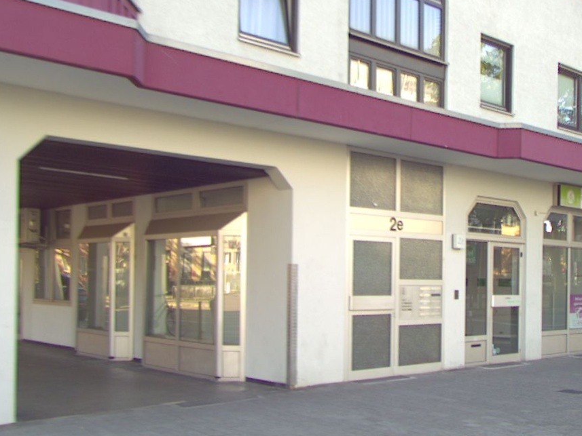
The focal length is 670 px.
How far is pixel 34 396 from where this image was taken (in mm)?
8405

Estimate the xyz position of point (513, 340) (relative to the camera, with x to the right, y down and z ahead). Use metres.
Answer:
(4.22, 2.23, 12.35)

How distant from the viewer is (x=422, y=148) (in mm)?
10365

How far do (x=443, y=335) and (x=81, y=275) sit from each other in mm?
7054

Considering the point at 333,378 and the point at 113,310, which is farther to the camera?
the point at 113,310

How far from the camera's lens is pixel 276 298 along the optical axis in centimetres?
950

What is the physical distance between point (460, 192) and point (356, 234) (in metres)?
2.44

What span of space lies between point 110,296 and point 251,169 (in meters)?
4.22

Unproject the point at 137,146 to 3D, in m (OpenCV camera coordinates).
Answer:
(-1.81, -0.80, 8.31)

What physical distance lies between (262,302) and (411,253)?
8.33ft

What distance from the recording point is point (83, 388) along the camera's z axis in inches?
352

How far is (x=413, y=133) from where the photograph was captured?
9294 millimetres

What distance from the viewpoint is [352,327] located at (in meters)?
9.76

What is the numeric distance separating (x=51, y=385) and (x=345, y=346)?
4044mm

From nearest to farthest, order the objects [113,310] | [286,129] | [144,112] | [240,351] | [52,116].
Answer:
[52,116] → [144,112] → [286,129] → [240,351] → [113,310]

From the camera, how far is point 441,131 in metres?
9.65

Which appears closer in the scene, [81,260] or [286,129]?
[286,129]

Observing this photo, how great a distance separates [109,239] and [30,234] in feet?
10.8

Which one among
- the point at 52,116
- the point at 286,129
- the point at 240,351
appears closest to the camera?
the point at 52,116

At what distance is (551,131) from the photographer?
10.8 m

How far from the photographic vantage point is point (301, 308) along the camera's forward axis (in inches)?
365

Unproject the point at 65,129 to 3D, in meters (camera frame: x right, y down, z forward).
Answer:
(-2.42, -0.91, 7.64)

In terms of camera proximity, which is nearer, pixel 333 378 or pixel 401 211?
pixel 333 378
